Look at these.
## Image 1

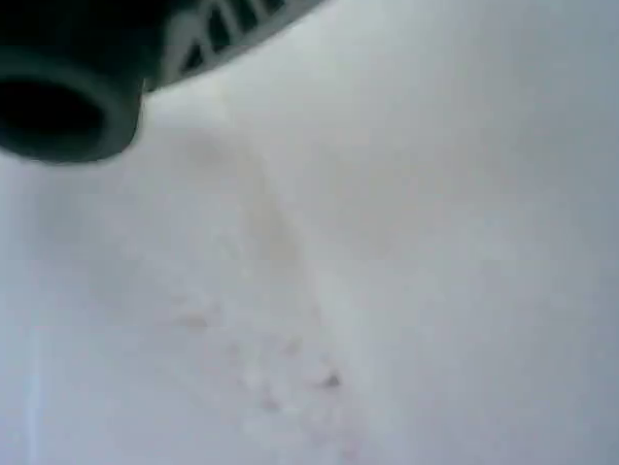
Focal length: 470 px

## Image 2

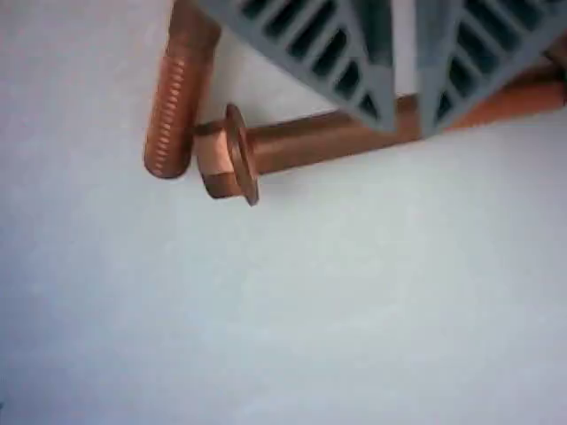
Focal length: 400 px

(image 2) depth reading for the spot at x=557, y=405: 15.7 cm.
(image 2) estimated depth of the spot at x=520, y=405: 15.7 cm.
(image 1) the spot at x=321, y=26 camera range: 14.1 cm.
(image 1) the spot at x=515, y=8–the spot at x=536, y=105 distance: 2.9 cm.
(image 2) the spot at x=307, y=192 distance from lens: 17.1 cm.
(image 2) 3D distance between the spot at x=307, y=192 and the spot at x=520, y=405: 11.8 cm.
